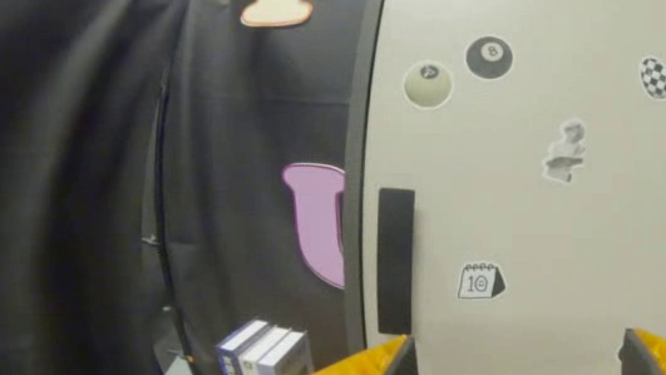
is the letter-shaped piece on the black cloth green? no, the letter-shaped piece on the black cloth is purple.
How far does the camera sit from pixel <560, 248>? Estimated at 0.310 m.
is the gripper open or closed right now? it's open, with its two fingers spread well apart.
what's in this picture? a pale door-like panel with a black handle and several stickers, next to black cloth with a purple letter-like shape and some white and blue book-like objects at the bottom, with orange gripper fingers at the lower edge.
